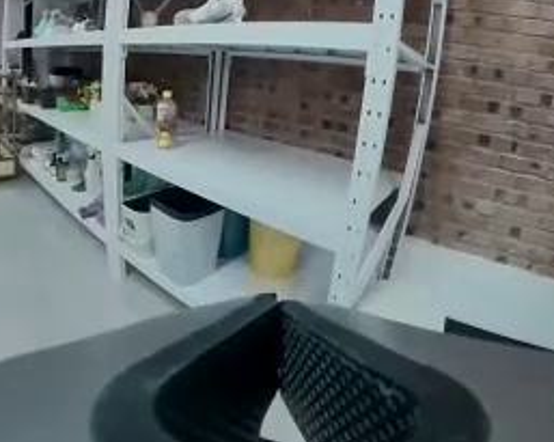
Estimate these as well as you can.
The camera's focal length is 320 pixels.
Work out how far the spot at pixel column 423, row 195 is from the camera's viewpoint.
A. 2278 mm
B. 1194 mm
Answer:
B
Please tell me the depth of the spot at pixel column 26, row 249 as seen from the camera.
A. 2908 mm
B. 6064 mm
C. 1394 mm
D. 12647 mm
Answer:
C
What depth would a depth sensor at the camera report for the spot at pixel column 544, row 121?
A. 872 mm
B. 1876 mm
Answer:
A
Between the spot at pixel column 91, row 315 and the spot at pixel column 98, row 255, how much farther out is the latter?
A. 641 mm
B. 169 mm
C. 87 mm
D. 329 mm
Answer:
D
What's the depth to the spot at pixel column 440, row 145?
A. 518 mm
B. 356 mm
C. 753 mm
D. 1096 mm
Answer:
D
